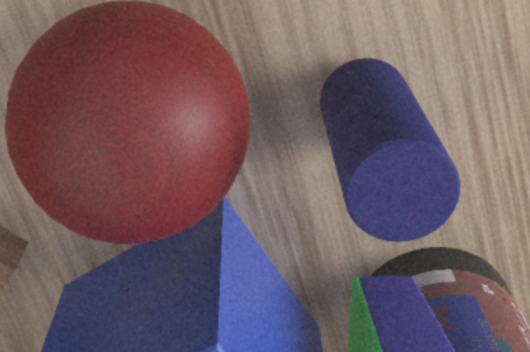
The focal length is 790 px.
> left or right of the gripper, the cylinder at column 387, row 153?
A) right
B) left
A) right
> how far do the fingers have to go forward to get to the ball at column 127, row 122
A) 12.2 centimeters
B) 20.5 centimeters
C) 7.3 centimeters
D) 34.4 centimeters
C) 7.3 centimeters
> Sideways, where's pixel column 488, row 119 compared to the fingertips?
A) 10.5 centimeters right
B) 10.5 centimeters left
A) 10.5 centimeters right
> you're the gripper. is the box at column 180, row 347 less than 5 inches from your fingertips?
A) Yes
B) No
A) Yes
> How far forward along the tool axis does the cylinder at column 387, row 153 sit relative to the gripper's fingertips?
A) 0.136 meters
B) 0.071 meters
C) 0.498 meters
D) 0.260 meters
B) 0.071 meters
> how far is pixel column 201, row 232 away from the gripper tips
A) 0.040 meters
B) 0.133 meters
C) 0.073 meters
B) 0.133 meters
